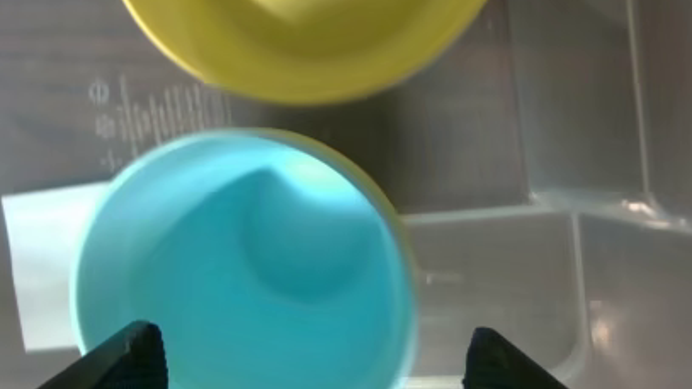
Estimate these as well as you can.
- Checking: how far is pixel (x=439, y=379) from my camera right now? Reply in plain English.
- I'd say 229 mm.
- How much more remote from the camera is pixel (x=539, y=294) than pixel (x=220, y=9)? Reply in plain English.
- Pixel (x=539, y=294) is farther by 29 mm.
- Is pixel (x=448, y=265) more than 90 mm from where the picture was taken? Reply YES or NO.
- YES.
